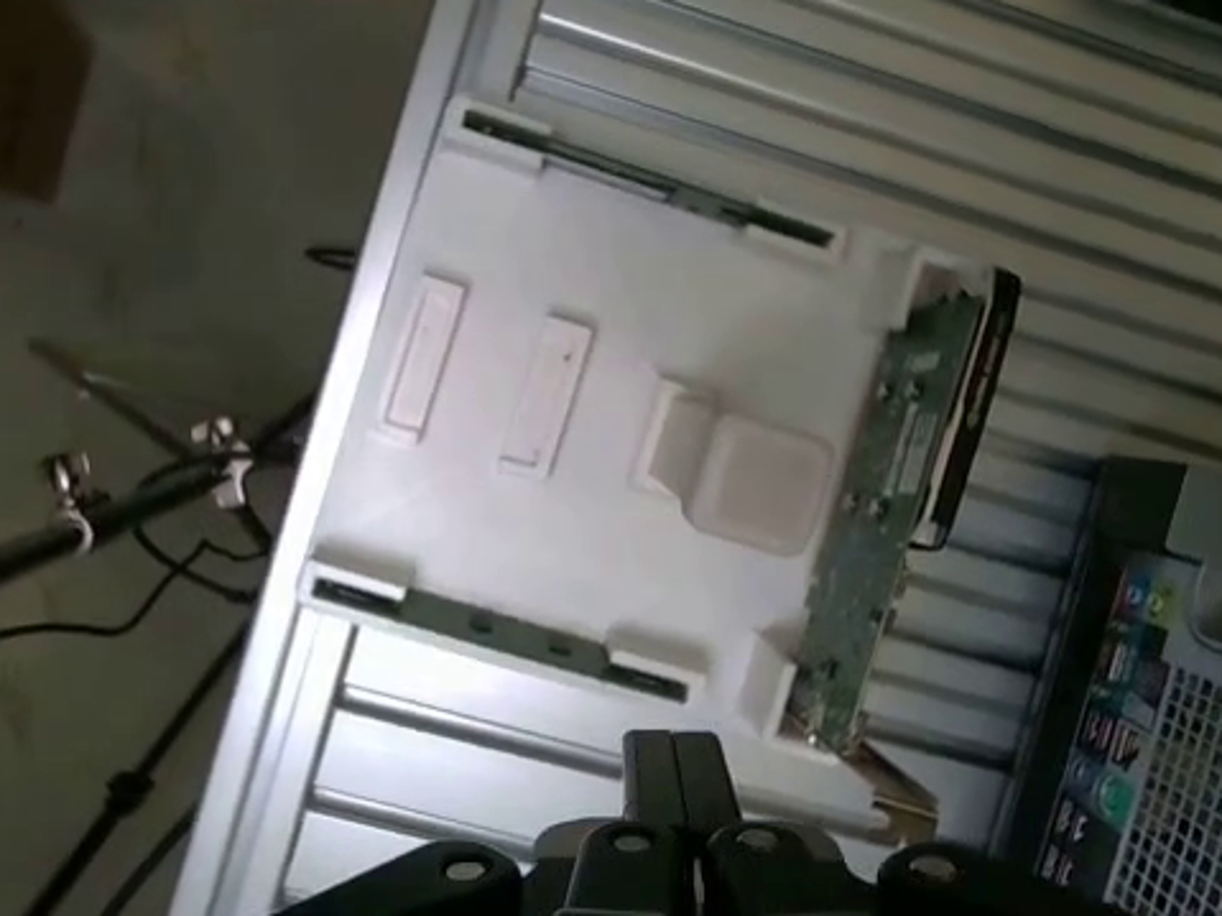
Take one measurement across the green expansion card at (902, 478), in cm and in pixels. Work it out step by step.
True span: about 14.8 cm
Opposite edges: (816, 740), (964, 295)
Span in the image = sqrt((964 - 816)^2 + (740 - 295)^2) = 469 px
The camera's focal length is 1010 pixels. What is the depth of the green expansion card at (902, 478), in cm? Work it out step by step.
Distance = focal length * true span / span in the image = 1010 * 14.8 / 469 = 31.9 cm
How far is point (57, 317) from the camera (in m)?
1.18
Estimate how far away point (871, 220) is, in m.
0.38
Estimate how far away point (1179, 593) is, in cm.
34.2
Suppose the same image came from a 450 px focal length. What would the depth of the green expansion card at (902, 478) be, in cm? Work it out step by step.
Distance = focal length * true span / span in the image = 450 * 14.8 / 469 = 14.2 cm
